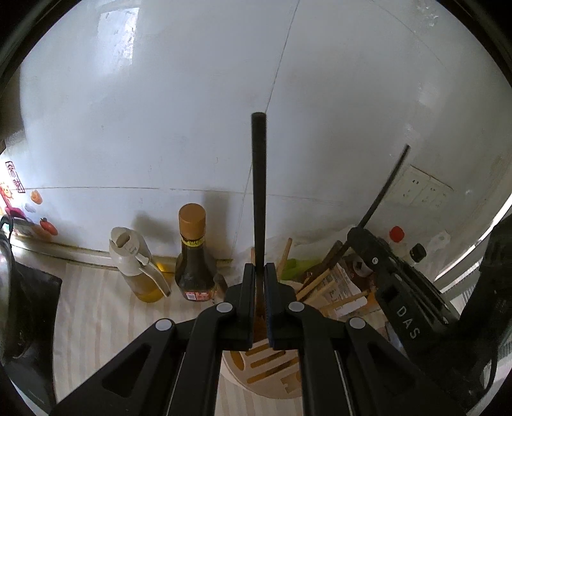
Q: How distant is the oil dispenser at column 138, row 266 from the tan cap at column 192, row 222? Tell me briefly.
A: Close to 12.2cm.
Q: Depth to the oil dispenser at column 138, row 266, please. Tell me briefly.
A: Looks like 24.1cm.
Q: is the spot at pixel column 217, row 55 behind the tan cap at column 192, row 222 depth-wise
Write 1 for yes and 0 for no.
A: 0
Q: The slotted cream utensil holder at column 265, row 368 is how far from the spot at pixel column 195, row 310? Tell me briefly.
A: They're about 24.2cm apart.
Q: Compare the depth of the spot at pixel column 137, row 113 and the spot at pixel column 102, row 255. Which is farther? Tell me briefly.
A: I'd go with the spot at pixel column 102, row 255.
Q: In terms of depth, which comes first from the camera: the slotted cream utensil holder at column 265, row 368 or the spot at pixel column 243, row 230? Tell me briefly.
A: Closer: the slotted cream utensil holder at column 265, row 368
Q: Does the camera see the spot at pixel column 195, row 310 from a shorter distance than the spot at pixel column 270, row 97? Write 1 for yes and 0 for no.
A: 0
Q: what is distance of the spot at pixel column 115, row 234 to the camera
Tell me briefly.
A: It's 22.5cm away.
